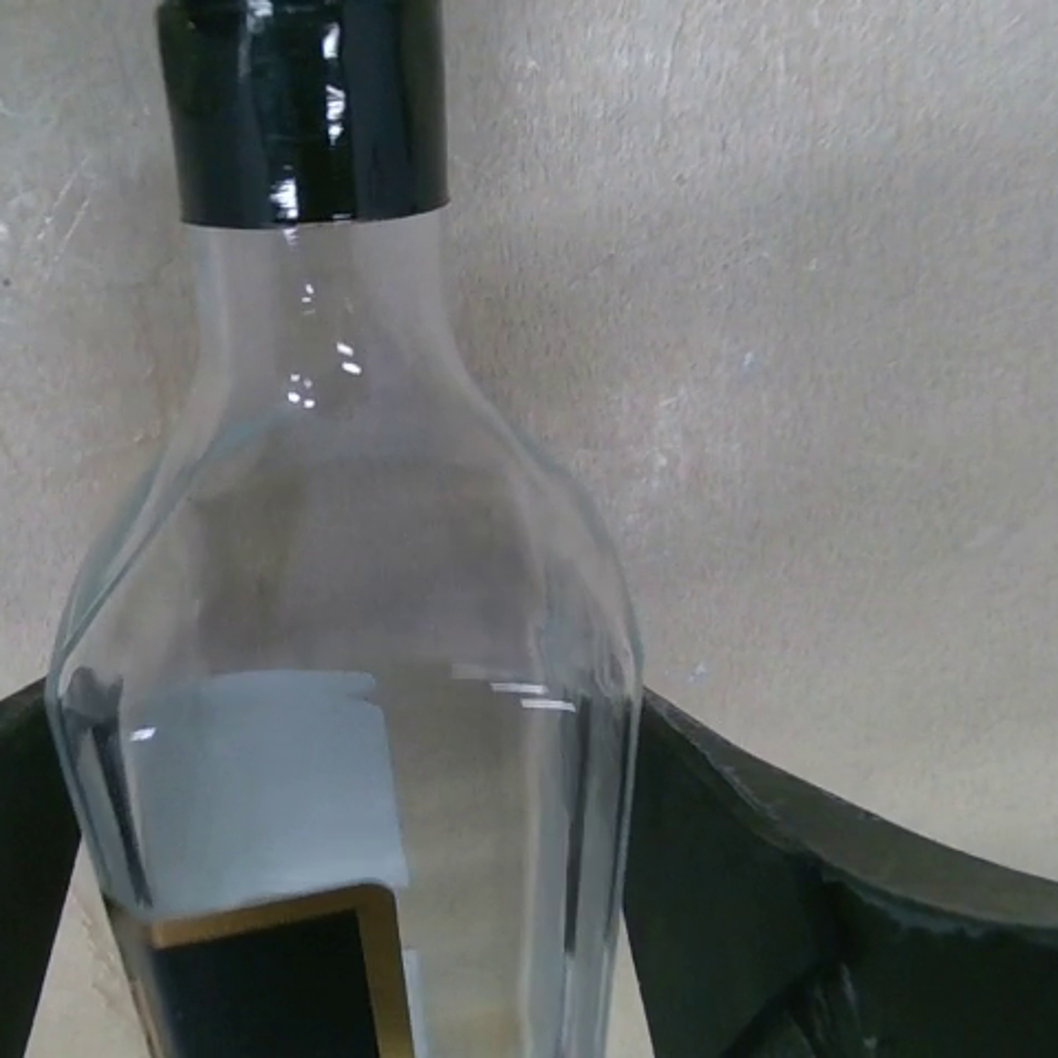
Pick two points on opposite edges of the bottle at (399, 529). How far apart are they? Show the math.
Real span ≈ 8.3 cm
Endpoints: (106, 529), (602, 529)
Span in the image = 602 - 106 = 496 px
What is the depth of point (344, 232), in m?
0.13
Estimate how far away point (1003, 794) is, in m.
0.19
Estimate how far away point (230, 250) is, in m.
0.13
